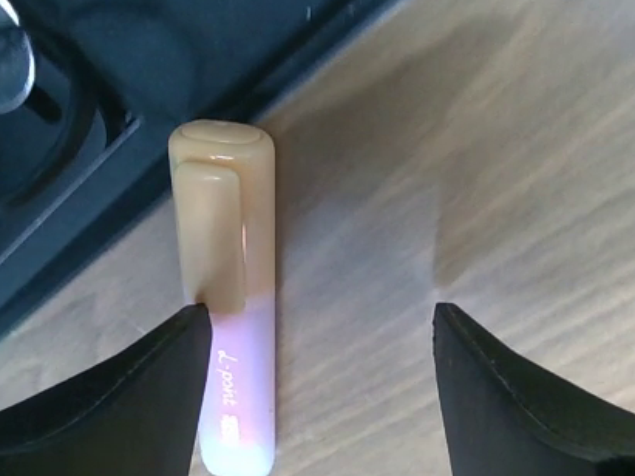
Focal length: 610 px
**Does the pink highlighter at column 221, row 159 lie closer than 10 centimeters to the tips of the claw? Write 1 for yes and 0 for no.**
1

